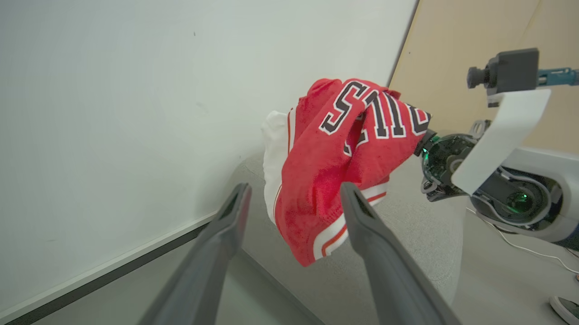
range to the clothing at (x=326, y=167) ... 17 centimeters
the spot at (x=322, y=121) depth estimate ... 18 centimeters
the spot at (x=243, y=42) minus the spot at (x=333, y=135) depth ... 40 centimeters
